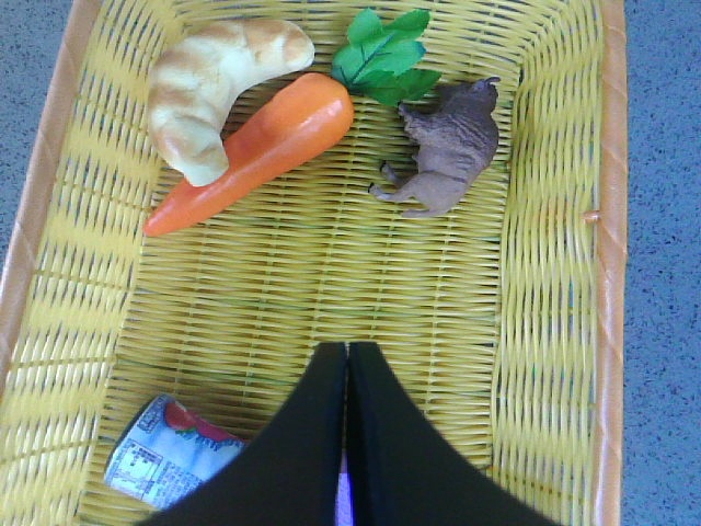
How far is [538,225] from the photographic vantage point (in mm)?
305

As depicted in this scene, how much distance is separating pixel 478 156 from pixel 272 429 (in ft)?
0.840

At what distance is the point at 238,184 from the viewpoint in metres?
0.303

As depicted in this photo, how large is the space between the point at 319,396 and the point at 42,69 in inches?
13.71

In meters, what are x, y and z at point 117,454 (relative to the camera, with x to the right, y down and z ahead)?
(-0.107, 0.095, 0.254)

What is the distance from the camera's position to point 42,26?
1.149ft

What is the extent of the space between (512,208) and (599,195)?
58 millimetres

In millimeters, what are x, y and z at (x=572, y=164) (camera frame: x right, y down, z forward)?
(122, -46, 293)

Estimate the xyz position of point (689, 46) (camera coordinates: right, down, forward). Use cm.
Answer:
(22.3, -13.2, 35.3)

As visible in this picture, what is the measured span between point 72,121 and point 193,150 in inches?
2.46

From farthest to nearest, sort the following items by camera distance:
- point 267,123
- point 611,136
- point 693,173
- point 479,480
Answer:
point 693,173 > point 267,123 > point 611,136 > point 479,480

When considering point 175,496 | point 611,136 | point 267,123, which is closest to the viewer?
point 175,496

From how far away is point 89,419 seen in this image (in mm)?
293

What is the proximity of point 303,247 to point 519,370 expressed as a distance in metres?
0.141

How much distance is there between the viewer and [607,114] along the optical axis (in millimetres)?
281

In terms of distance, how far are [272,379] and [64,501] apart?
0.121 meters

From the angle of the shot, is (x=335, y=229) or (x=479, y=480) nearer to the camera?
(x=479, y=480)

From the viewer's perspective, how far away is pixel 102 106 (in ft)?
0.958

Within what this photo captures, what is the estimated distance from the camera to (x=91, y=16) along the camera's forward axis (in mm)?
285

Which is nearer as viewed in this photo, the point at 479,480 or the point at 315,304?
the point at 479,480

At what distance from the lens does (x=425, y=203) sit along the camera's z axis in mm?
313

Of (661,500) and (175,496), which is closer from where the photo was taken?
(175,496)

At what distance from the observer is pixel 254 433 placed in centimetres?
30.4
